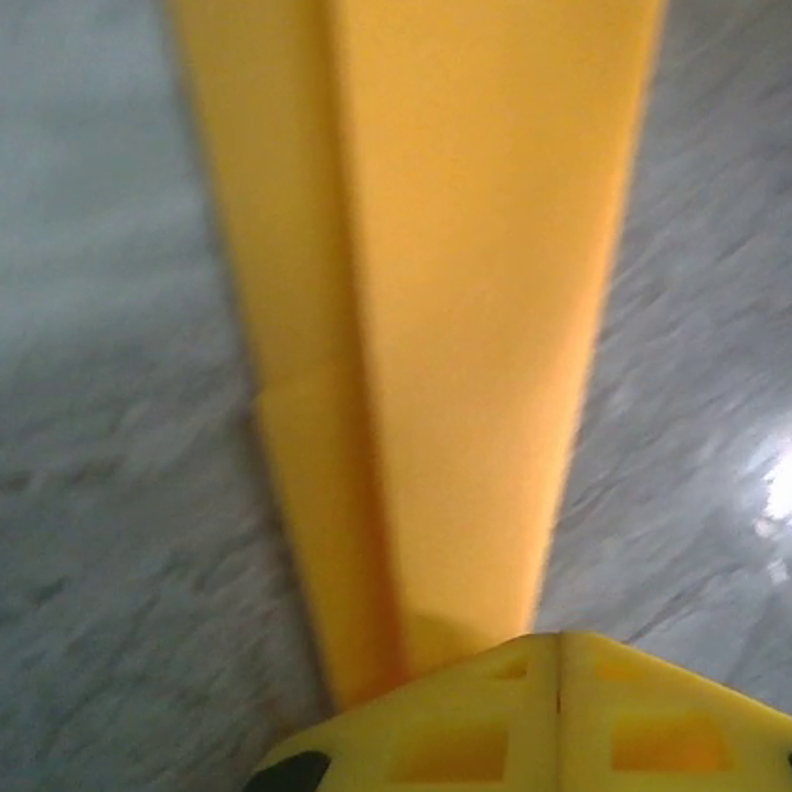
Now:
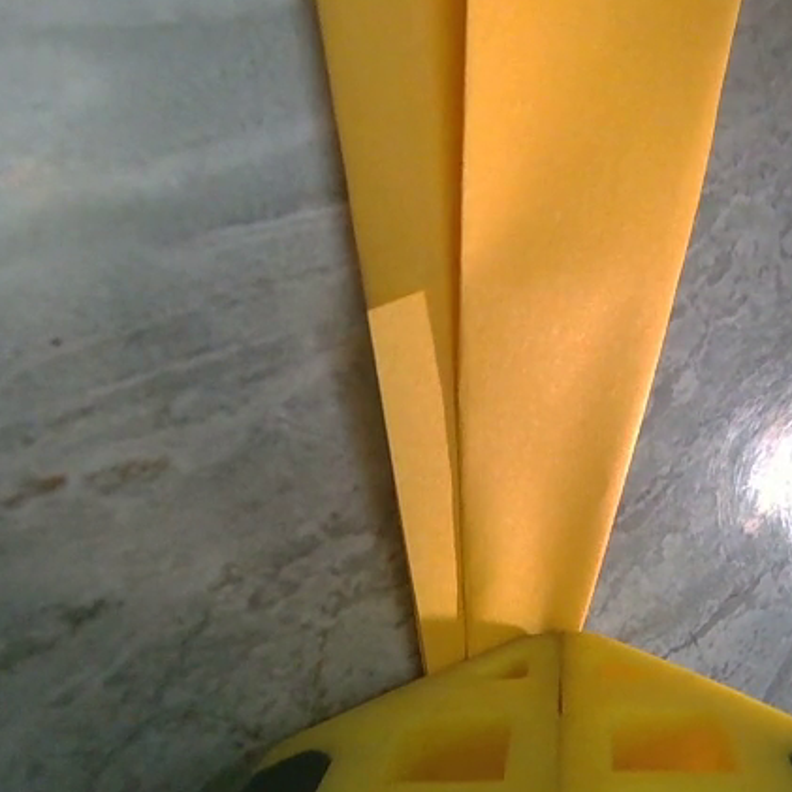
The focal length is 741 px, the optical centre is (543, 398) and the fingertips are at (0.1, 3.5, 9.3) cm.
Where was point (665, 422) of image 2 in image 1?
[598, 434]
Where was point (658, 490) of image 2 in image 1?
[595, 495]
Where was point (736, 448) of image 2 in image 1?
[677, 458]
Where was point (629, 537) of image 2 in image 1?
[565, 538]
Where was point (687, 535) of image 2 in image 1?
[627, 538]
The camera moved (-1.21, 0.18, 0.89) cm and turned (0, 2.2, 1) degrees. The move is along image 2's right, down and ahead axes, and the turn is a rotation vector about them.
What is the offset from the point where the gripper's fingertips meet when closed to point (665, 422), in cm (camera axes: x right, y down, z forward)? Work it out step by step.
Same point in image 1: (598, 434)
Lens distortion: small
Without the rotation = (598, 434) rotated by (0, -2.2, -1) degrees = (570, 433)
Disparity in x = 570 - 665 = -95 px
Pixels from centre = 570 - 543 = 27 px
Depth = (focal length · move right - pixels from centre · move ahead) / disparity = (741 · (-1.21) - 27 · 0.89) / (-95) = (-896.61 - 24.03) / (-95) = -920.64 / (-95) = 9.7 cm
Right of the camera = (x - centre x) · depth / focal length = (665 - 543) · 9.7 / 741 = 1.6 cm
Down from the camera = (y - centre y) · depth / focal length = (422 - 398) · 9.7 / 741 = 0.3 cm
From the fingertips = (right, down, depth) - fingertips = (1.6, 0.3, 9.7) - (0.1, 3.5, 9.3) = (1.5, -3.2, 0.4) cm
Between the fingers? no
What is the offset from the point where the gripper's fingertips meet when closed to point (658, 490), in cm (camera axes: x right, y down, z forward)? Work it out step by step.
Same point in image 1: (595, 495)
Lens distortion: small
Without the rotation = (595, 495) rotated by (0, -2.2, -1) degrees = (568, 494)
Disparity in x = 568 - 658 = -90 px
Pixels from centre = 568 - 543 = 25 px
Depth = (focal length · move right - pixels from centre · move ahead) / disparity = (741 · (-1.21) - 25 · 0.89) / (-90) = (-896.61 - 22.25) / (-90) = -918.86 / (-90) = 10.2 cm
Right of the camera = (x - centre x) · depth / focal length = (658 - 543) · 10.2 / 741 = 1.6 cm
Down from the camera = (y - centre y) · depth / focal length = (490 - 398) · 10.2 / 741 = 1.3 cm
From the fingertips = (right, down, depth) - fingertips = (1.6, 1.3, 10.2) - (0.1, 3.5, 9.3) = (1.5, -2.2, 0.9) cm
Between the fingers? no
